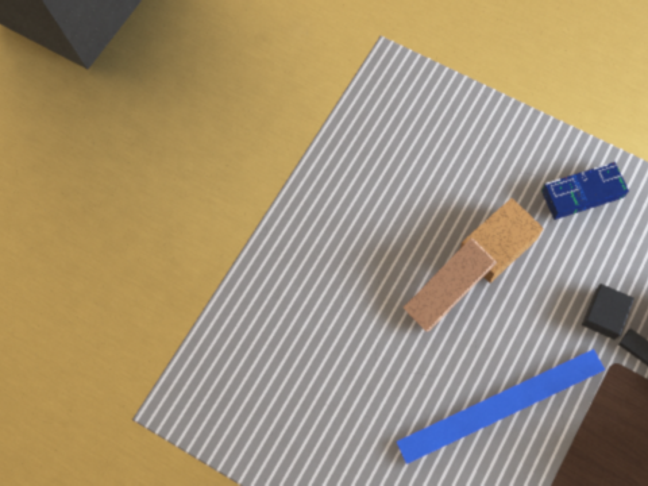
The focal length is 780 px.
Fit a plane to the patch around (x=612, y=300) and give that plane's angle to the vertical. around 90°
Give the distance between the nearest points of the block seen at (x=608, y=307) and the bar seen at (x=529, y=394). around 2.3 cm
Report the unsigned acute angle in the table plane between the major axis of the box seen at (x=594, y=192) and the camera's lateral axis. around 17°
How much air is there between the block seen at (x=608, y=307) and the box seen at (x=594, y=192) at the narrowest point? around 10.1 cm
